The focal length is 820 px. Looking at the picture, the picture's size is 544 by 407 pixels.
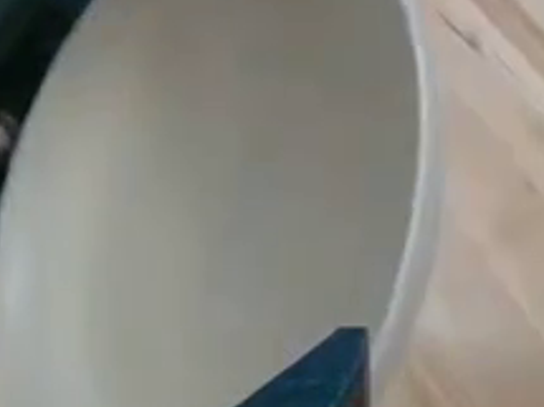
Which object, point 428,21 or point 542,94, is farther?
point 428,21

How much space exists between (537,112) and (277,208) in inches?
10.55

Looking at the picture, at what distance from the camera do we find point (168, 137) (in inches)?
11.20

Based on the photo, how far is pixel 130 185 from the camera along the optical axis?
292 mm

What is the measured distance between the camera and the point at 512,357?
0.39 meters

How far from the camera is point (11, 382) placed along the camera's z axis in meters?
0.29

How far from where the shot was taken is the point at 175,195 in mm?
278

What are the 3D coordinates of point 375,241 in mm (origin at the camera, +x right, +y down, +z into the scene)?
(26, 9, 198)

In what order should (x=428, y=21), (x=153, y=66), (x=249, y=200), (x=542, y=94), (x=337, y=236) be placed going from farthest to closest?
1. (x=428, y=21)
2. (x=542, y=94)
3. (x=153, y=66)
4. (x=249, y=200)
5. (x=337, y=236)

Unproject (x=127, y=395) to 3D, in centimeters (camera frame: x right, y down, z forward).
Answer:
(-4.3, 6.0, 26.5)

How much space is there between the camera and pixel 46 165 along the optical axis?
0.30 m

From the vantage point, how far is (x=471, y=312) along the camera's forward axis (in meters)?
0.42

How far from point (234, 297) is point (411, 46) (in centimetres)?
9.1

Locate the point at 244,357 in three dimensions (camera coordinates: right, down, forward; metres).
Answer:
(-0.007, 0.043, 0.231)

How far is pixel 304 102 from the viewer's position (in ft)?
0.78

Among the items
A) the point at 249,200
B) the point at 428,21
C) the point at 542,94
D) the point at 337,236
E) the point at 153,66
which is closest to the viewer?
the point at 337,236

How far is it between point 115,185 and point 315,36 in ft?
0.32

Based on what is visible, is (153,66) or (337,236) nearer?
(337,236)

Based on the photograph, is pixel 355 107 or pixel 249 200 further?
pixel 249 200

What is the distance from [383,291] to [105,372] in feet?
0.40

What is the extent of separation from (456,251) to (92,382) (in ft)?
0.75

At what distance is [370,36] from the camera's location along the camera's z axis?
21.7 cm

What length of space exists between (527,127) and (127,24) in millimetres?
253
